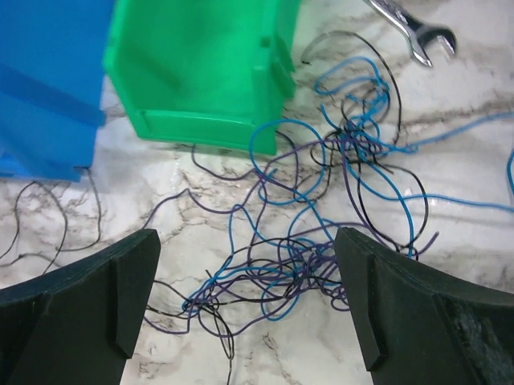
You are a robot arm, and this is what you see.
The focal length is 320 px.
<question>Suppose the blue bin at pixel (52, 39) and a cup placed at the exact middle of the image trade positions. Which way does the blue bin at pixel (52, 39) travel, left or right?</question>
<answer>right</answer>
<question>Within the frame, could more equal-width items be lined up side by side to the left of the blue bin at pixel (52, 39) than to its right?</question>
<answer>no</answer>
